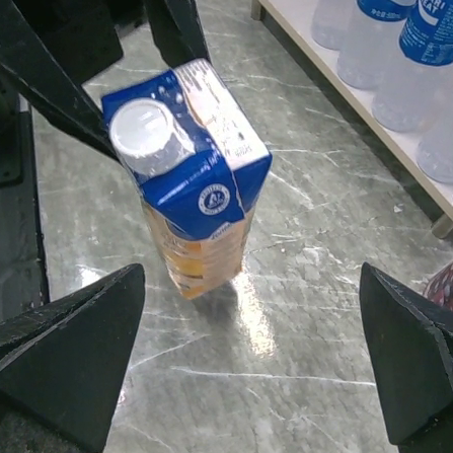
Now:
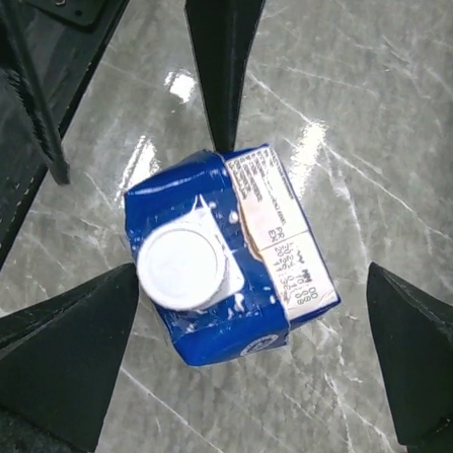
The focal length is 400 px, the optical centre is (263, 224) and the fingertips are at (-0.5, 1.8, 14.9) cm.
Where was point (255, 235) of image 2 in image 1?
[198, 112]
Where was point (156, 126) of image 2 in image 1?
[106, 206]
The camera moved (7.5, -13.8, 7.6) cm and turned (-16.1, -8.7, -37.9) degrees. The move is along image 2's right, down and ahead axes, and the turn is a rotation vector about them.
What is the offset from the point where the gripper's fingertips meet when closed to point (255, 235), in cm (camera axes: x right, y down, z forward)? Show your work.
Same point in image 1: (198, 112)
Lens distortion: small
Without the rotation = (198, 112) rotated by (16.1, 8.7, 37.9) degrees = (384, -14)
Disparity in y = -14 − 235 = -249 px
Pixels from centre = -14 − 224 = -238 px
Depth = (focal length × move down − pixels from centre × move ahead) ÷ disparity = (400 × (-13.8) − (-238) × 7.6) ÷ (-249) = (-5520 − (-1808.8)) ÷ (-249) = -3711.2 ÷ (-249) = 14.9 cm
Right of the camera = (x − centre x) × depth ÷ focal length = (255 − 263) × 14.9 ÷ 400 = -0.3 cm
Down from the camera = (y − centre y) × depth ÷ focal length = (235 − 224) × 14.9 ÷ 400 = 0.4 cm
Offset = (right, down, depth) − fingertips = (-0.3, 0.4, 14.9) − (-0.5, 1.8, 14.9) = (0.2, -1.4, 0.0) cm
Between the fingers? maybe
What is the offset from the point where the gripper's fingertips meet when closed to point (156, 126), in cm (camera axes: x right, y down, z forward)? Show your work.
Same point in image 1: (106, 206)
Lens distortion: small
Without the rotation = (106, 206) rotated by (16.1, 8.7, 37.9) degrees = (241, 20)
Disparity in y = 20 − 126 = -106 px
Pixels from centre = 20 − 224 = -204 px
Depth = (focal length × move down − pixels from centre × move ahead) ÷ disparity = (400 × (-13.8) − (-204) × 7.6) ÷ (-106) = (-5520 − (-1550.4)) ÷ (-106) = -3969.6 ÷ (-106) = 37.4 cm
Right of the camera = (x − centre x) × depth ÷ focal length = (156 − 263) × 37.4 ÷ 400 = -10.0 cm
Down from the camera = (y − centre y) × depth ÷ focal length = (126 − 224) × 37.4 ÷ 400 = -9.2 cm
Offset = (right, down, depth) − fingertips = (-10.0, -9.2, 37.4) − (-0.5, 1.8, 14.9) = (-9.5, -11.0, 22.5) cm
Between the fingers? no
